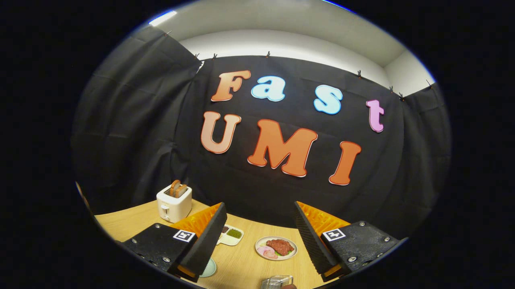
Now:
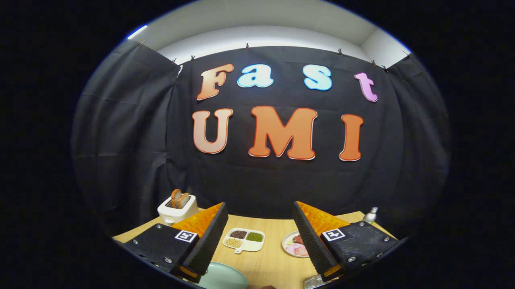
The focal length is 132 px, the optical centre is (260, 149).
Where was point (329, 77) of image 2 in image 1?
[339, 101]
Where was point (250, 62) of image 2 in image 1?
[267, 73]
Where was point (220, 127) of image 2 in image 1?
[227, 131]
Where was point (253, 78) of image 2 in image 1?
[266, 89]
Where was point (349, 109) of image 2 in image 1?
[350, 137]
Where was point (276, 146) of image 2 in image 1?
[273, 159]
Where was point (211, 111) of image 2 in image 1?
[221, 114]
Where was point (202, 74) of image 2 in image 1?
[221, 75]
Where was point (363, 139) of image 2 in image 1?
[356, 166]
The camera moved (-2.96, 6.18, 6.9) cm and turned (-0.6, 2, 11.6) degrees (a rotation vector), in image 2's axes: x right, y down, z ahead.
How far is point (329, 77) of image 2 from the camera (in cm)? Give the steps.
In image 1: (339, 101)
Lens distortion: too large to triangulate
Depth ≈ 62.4 cm
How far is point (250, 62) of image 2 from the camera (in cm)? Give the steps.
In image 1: (267, 73)
Lens distortion: too large to triangulate
Depth ≈ 72.6 cm
